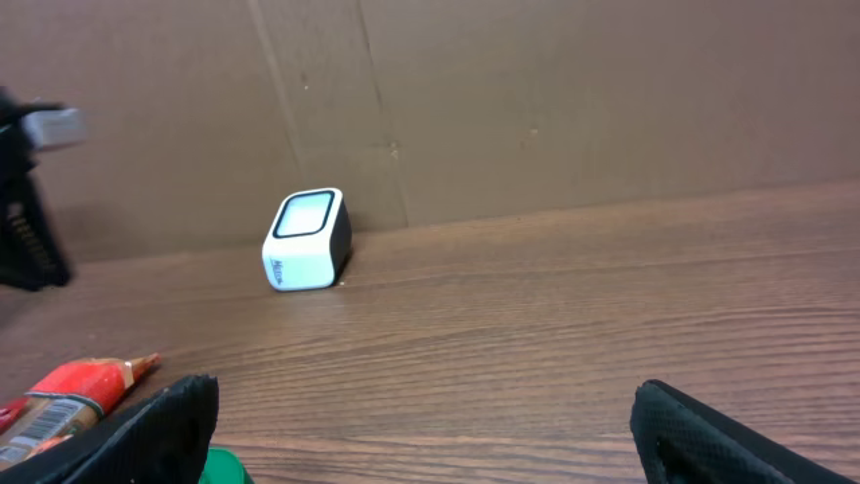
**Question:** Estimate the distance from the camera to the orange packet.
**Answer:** Measured from the camera, the orange packet is 38.1 centimeters away.

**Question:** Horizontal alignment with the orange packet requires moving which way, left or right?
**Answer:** Horizontally, the orange packet is offset from the gripper to the left.

